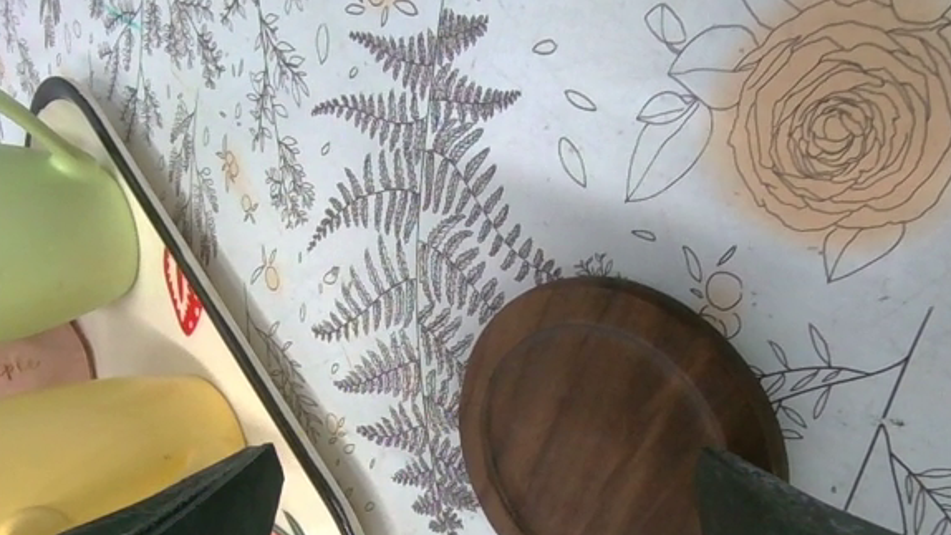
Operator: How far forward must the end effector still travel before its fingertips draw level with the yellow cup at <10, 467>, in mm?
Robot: Approx. 37 mm.
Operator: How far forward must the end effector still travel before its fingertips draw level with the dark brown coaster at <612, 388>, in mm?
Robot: Approx. 24 mm.
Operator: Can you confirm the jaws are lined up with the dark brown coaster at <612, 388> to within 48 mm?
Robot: Yep.
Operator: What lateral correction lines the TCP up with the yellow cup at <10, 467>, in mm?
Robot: 150 mm left.
